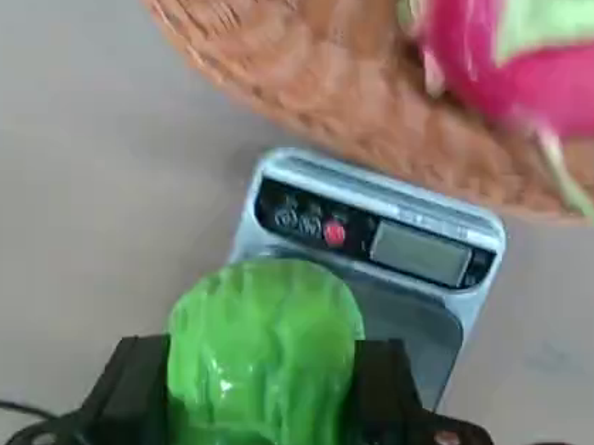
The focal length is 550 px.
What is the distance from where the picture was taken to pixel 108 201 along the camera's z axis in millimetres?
334

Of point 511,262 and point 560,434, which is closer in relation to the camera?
point 511,262

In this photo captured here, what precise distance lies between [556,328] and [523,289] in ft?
0.11

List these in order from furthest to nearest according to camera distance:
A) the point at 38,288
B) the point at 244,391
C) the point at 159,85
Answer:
the point at 38,288 → the point at 159,85 → the point at 244,391

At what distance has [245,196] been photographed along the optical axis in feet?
1.08

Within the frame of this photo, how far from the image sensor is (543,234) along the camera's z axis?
1.068ft

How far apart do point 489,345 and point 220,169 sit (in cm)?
20.1

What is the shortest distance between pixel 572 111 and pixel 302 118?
0.11m

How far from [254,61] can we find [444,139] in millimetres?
100

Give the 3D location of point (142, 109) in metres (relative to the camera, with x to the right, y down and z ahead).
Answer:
(-0.090, -0.066, 0.317)

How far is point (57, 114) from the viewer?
0.32 m

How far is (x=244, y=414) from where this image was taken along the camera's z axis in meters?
0.12

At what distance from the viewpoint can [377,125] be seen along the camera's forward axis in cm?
26.1

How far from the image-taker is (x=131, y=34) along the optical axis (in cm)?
30.5

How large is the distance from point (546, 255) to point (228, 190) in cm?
19.5

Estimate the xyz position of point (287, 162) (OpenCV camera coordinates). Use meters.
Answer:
(-0.006, -0.034, 0.306)

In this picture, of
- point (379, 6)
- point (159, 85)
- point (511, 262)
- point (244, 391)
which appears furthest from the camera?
point (511, 262)

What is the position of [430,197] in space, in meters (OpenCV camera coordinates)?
(0.075, -0.014, 0.310)

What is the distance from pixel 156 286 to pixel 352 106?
17.3 centimetres

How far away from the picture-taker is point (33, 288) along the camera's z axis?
0.35 meters

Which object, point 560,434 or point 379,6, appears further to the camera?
point 560,434

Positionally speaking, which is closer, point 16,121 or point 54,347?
point 16,121

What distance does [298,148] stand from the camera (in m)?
0.32
